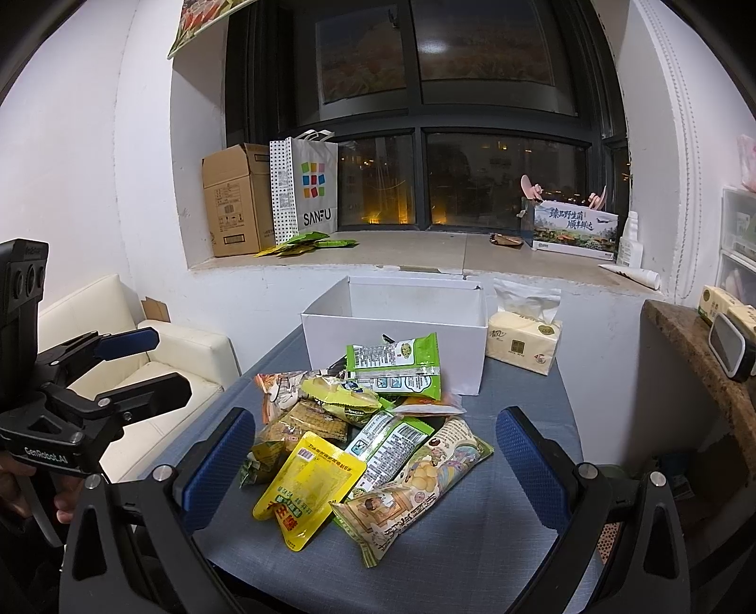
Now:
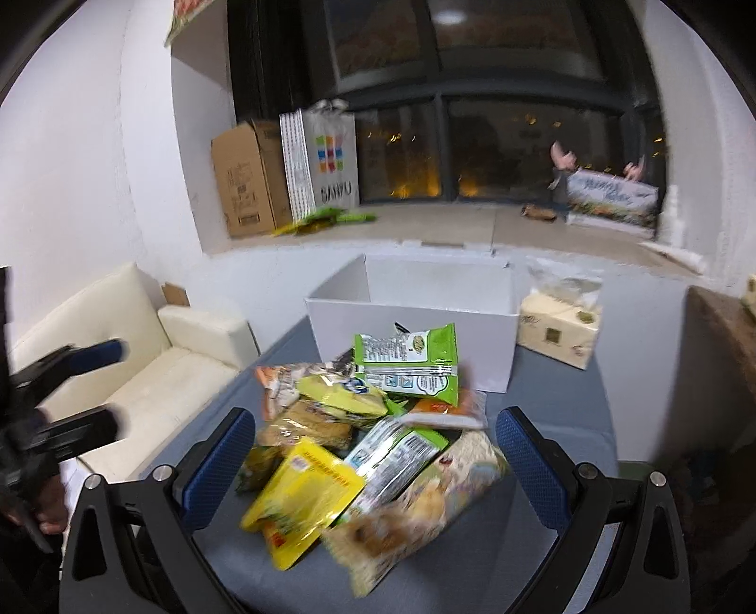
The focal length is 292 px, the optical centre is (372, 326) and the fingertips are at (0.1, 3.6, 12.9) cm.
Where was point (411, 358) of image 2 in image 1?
[399, 362]
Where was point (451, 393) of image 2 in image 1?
[434, 389]
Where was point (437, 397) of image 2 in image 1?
[422, 394]
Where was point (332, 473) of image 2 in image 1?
[335, 461]
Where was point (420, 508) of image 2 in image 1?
[417, 481]
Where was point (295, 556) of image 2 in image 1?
[308, 535]
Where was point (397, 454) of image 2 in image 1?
[392, 441]
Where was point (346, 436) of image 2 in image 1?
[343, 431]
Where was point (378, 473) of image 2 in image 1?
[376, 458]
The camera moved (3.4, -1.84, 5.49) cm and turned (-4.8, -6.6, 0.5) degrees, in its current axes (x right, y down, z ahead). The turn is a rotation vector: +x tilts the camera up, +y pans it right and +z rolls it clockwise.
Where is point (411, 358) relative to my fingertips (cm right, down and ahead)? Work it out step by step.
Same point in image 1: (399, 362)
Lens distortion: small
With the camera's turn undone = (399, 362) rotated by (4.8, 6.6, -0.5) degrees = (433, 337)
Disparity in x = 433 − 411 = 22 px
Pixels from centre = 433 − 372 = 61 px
Depth = (focal length × move right − pixels from centre × move ahead) / disparity = (292 × 3.4 − 61 × 5.49) / 22 = (992.8 − 334.89) / 22 = 657.91 / 22 = 29.9 cm
Right of the camera = (x − centre x) × depth / focal length = (411 − 372) × 29.9 / 292 = 4.0 cm
Down from the camera = (y − centre y) × depth / focal length = (358 − 326) × 29.9 / 292 = 3.3 cm
Offset = (right, down, depth) − fingertips = (4.0, 3.3, 29.9) − (0.1, 3.6, 12.9) = (3.9, -0.3, 17.0) cm
Is that point where the fingertips would close? no
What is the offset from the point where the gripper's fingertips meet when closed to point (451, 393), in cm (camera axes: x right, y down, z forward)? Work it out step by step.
Same point in image 1: (434, 389)
Lens distortion: small
With the camera's turn undone = (434, 389) rotated by (4.8, 6.6, -0.5) degrees = (469, 365)
Disparity in y = 365 − 393 = -28 px
Pixels from centre = 365 − 326 = 39 px
Depth = (focal length × move down − pixels from centre × move ahead) / disparity = (292 × (-1.84) − 39 × 5.49) / (-28) = (-537.28 − 214.11) / (-28) = -751.39 / (-28) = 26.8 cm
Right of the camera ≈ 7.6 cm
Down from the camera ≈ 6.4 cm
Offset = (right, down, depth) − fingertips = (7.6, 6.4, 26.8) − (0.1, 3.6, 12.9) = (7.5, 2.8, 13.9) cm
Is that point where the fingertips would close? no
